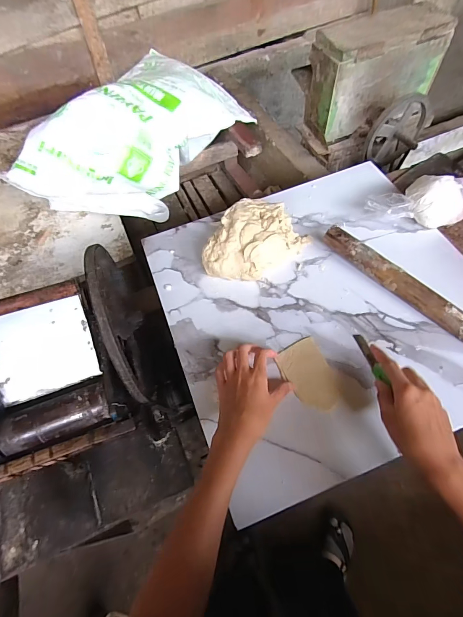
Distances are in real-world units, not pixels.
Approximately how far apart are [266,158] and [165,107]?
384 mm

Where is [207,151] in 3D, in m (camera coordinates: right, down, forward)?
(-0.078, -0.518, 1.102)

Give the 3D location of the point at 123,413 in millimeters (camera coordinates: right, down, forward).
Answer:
(-153, 149, 470)

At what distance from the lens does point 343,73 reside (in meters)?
0.834

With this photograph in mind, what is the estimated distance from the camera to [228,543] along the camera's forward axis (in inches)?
41.56

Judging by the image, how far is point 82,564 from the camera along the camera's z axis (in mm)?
1056

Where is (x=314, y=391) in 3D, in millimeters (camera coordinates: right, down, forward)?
(117, 117, 470)

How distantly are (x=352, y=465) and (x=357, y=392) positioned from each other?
0.306 ft

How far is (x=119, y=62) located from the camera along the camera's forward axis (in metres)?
1.248

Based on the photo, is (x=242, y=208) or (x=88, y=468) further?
(x=88, y=468)

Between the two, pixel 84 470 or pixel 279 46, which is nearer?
pixel 84 470

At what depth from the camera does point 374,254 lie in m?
0.527

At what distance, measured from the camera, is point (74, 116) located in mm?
888

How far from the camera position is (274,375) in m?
0.480

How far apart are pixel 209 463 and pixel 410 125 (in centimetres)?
111.1

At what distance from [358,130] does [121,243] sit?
0.768 metres

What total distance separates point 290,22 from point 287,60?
0.471ft

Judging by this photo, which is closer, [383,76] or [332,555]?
[383,76]

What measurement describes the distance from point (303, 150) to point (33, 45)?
3.182 ft

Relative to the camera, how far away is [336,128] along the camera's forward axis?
0.965m

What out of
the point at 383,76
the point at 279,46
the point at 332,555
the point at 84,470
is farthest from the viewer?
the point at 279,46

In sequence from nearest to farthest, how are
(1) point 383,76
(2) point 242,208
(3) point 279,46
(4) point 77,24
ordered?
1. (2) point 242,208
2. (1) point 383,76
3. (4) point 77,24
4. (3) point 279,46

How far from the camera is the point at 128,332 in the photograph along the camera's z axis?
0.528 meters
